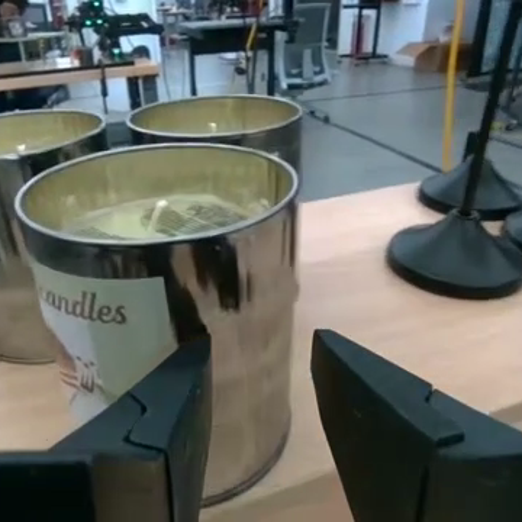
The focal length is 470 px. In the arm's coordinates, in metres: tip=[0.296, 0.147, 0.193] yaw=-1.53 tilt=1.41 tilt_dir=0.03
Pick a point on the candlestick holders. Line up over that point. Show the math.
Candlestick holders: at (457, 239)
Where the gripper would land: (245, 485)
Gap right in the picture ≈ 0.117 m
Gap up in the picture ≈ 0.132 m
Picture right, in the arm's axes = (cos(yaw), sin(yaw)) = (cos(-1.53), sin(-1.53)) = (0.041, -0.999)
Picture up, in the arm's axes = (-sin(yaw), cos(yaw)) = (0.999, 0.041)
Move = gap right * picture right + gap up * picture up = 0.117 * (0.041, -0.999) + 0.132 * (0.999, 0.041) = (0.137, -0.111) m
Target = tip + move = (0.296, 0.147) + (0.137, -0.111) = (0.433, 0.036) m
Length of the move = sqrt(0.137^2 + (-0.111)^2) = 0.176 m
Lined up before moving (within 0.02 m)? 0.176 >= 0.02, so no
